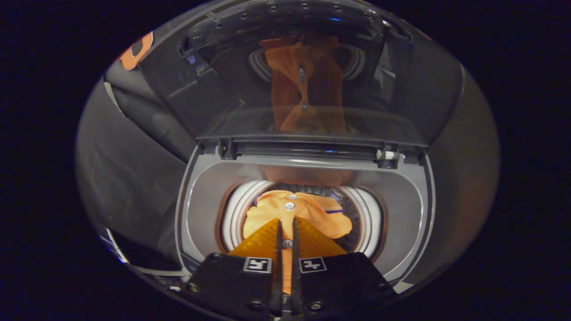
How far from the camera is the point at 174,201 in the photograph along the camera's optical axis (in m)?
0.804

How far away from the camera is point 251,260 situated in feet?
0.216

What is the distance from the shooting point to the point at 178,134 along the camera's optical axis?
645 mm

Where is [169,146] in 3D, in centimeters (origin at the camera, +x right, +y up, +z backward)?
(-74.7, 11.4, -65.4)

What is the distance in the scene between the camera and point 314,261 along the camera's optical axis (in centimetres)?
6.7

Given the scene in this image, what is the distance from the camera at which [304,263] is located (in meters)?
0.066

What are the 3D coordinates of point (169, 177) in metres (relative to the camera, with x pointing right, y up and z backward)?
(-0.829, -0.122, -0.725)

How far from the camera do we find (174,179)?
769 mm

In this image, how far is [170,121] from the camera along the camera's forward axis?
0.551 m

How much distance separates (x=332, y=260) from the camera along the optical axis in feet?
0.215

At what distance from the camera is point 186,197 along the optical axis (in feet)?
0.591

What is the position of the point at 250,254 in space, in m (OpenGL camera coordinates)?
(-0.027, -0.076, -0.078)
